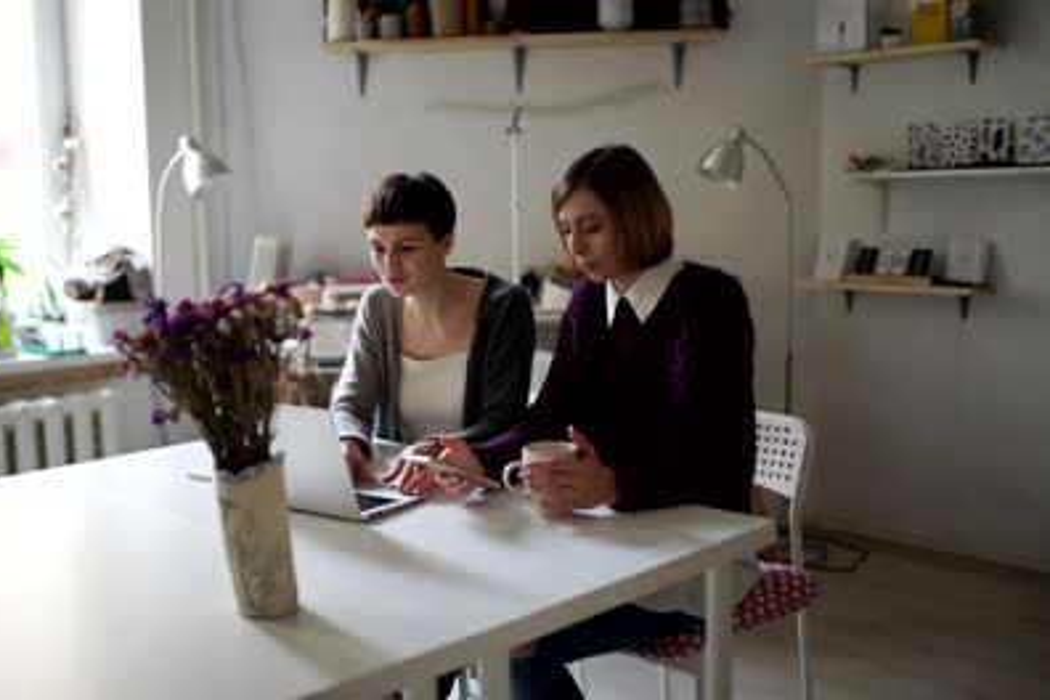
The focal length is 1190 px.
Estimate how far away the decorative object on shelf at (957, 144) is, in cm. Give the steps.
Opposite edges: (959, 121), (959, 167)
Actual size ≈ 13.2 cm
Size in the image = 167 - 121 = 46 px
Depth = focal length × actual size / size in the image = 1190 × 13.2 / 46 = 341.5 cm
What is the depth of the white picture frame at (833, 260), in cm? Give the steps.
Opposite edges: (841, 235), (825, 280)
Actual size ≈ 14.9 cm
Size in the image = √((841 - 825)² + (280 - 235)²) = 48 px
Depth = focal length × actual size / size in the image = 1190 × 14.9 / 48 = 369.4 cm
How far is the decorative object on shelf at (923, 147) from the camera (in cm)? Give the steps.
Opposite edges: (924, 121), (924, 168)
Actual size ≈ 14.0 cm
Size in the image = 168 - 121 = 47 px
Depth = focal length × actual size / size in the image = 1190 × 14.0 / 47 = 354.5 cm
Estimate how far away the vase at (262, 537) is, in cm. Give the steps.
Opposite edges: (248, 467), (267, 620)
Actual size ≈ 16.7 cm
Size in the image = √((267 - 248)² + (620 - 467)²) = 154 px
Depth = focal length × actual size / size in the image = 1190 × 16.7 / 154 = 129.0 cm
